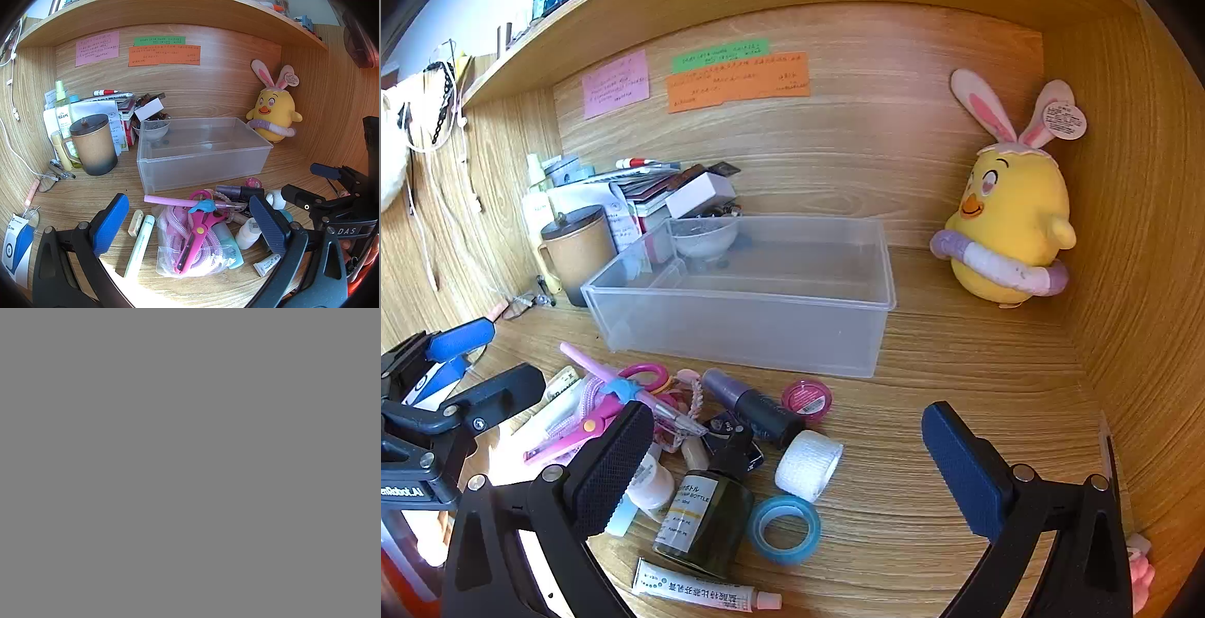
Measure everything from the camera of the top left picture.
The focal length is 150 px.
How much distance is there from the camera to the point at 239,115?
1.630ft

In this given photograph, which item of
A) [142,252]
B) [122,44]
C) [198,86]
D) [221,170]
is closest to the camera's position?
[142,252]

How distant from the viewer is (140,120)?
35.3 centimetres

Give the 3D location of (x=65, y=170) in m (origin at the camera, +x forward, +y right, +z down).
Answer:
(0.264, -0.309, 0.045)

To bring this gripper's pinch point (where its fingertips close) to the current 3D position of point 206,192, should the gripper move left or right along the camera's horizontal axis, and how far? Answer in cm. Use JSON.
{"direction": "right", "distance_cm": 2.6}

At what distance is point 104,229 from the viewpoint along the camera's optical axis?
66 mm

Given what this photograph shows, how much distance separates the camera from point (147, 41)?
305 mm

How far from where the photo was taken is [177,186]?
0.26 metres

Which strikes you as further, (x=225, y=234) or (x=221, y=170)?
(x=221, y=170)

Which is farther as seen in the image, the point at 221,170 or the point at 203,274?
the point at 221,170

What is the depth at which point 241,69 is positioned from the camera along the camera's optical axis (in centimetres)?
40.2

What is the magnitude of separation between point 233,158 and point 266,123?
204 millimetres

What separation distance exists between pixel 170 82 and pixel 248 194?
0.36 m

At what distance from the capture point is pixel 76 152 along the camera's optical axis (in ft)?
0.86

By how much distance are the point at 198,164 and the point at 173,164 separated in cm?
4.2

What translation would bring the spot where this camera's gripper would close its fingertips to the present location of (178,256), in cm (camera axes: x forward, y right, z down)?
(-0.1, -1.1, 7.8)

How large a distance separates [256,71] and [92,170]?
547 mm

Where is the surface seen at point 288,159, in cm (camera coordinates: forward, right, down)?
(34.9, 28.6, 1.8)

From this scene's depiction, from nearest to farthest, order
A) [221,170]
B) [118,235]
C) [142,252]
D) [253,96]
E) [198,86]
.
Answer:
1. [142,252]
2. [118,235]
3. [221,170]
4. [198,86]
5. [253,96]

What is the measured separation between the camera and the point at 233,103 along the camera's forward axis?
1.529ft

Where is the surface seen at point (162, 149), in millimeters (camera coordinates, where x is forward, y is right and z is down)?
(367, -69, -10)

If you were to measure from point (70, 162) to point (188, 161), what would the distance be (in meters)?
0.29

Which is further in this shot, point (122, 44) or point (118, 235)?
point (122, 44)

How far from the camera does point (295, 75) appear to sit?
336 millimetres

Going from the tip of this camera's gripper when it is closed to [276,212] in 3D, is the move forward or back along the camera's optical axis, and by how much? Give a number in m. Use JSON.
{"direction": "back", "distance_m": 0.057}

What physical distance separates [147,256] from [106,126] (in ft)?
0.77

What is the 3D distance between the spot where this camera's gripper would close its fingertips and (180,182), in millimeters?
124
